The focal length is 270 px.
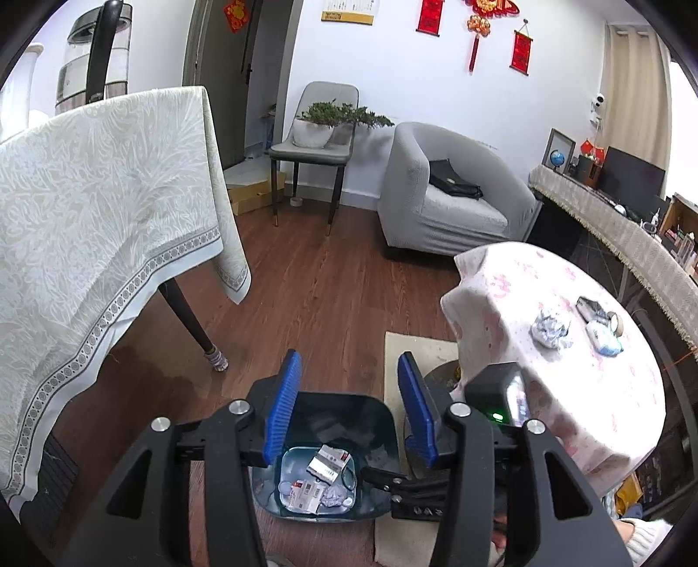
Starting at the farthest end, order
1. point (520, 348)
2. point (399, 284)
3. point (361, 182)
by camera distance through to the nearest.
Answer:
point (361, 182), point (399, 284), point (520, 348)

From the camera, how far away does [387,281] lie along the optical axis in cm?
118.7

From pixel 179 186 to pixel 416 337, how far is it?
34.09 inches

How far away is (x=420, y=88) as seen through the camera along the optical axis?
124.4 cm

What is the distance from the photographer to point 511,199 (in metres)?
1.105

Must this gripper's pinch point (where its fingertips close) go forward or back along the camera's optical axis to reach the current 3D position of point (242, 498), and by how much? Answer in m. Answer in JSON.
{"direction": "back", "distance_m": 0.082}

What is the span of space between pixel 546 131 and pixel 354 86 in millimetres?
1328

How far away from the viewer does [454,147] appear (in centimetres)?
134.9

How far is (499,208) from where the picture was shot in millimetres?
1185

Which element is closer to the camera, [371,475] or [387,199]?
[371,475]

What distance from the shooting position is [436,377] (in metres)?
0.664

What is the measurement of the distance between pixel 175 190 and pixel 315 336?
0.667 m

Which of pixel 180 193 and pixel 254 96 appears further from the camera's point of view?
pixel 254 96

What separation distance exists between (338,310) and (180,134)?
2.638 ft

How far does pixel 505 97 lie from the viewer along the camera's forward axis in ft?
3.779

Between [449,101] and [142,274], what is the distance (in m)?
1.750

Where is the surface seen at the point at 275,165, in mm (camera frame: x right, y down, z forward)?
(-370, -639, 1249)

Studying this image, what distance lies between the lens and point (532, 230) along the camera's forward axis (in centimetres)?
140.9

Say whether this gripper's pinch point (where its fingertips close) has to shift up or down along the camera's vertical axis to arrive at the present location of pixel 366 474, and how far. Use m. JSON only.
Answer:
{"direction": "down", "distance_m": 0.136}

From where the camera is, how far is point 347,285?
1.121 m

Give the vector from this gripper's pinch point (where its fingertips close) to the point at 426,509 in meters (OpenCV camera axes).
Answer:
(0.057, 0.121, 0.005)

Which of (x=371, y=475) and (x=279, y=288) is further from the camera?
(x=279, y=288)

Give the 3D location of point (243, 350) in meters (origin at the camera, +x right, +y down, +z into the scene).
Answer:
(-0.328, 0.195, 0.792)

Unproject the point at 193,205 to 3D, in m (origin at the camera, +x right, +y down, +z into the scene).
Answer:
(-0.232, -0.127, 0.346)

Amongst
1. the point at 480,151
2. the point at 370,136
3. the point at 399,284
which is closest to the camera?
the point at 399,284

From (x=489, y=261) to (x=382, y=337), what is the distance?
59.1 centimetres

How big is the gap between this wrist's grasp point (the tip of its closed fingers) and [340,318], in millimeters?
842
